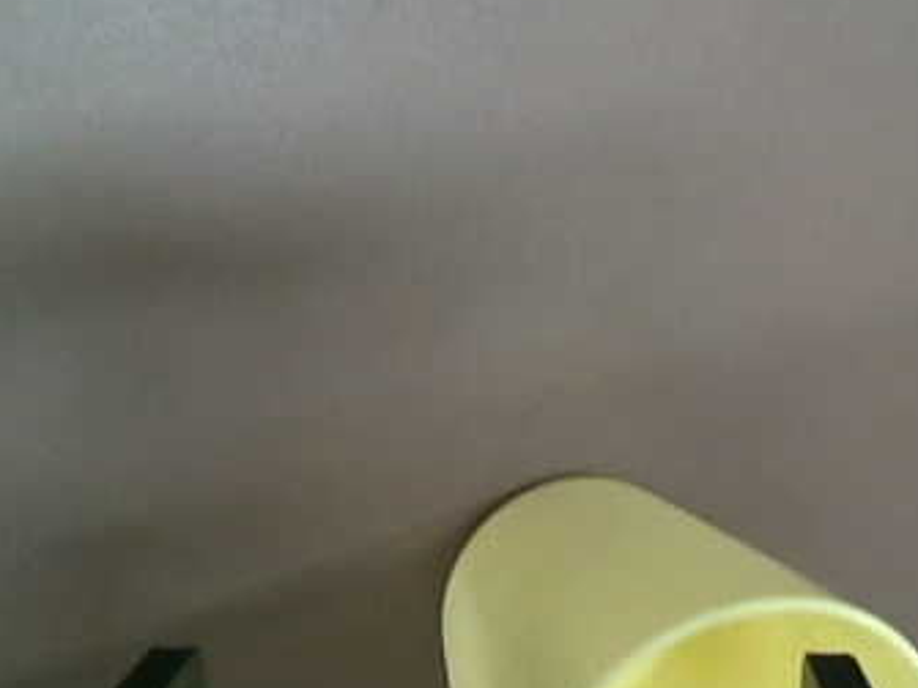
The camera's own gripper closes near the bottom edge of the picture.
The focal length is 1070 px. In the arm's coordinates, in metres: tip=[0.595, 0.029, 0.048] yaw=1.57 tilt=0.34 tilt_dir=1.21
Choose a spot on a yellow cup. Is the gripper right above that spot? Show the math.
Yellow cup: pixel (628, 645)
Where the gripper would land: (506, 676)
Offset right in the picture ≈ 0.015 m
Offset up in the picture ≈ 0.011 m
Picture right, in the arm's axes = (cos(yaw), sin(yaw)) = (cos(1.57), sin(1.57)) = (0.001, 1.000)
Picture up, in the arm's axes = (-sin(yaw), cos(yaw)) = (-1.000, 0.001)
Move = offset right × picture right + offset up × picture up = 0.015 × (0.001, 1.000) + 0.011 × (-1.000, 0.001) = (-0.011, 0.015) m
New position = tip + move = (0.595, 0.029) + (-0.011, 0.015) = (0.584, 0.044) m
Length of the move = √((-0.011)² + 0.015²) = 0.019 m
Lined up (within 0.02 m)? 0.019 < 0.02, so yes
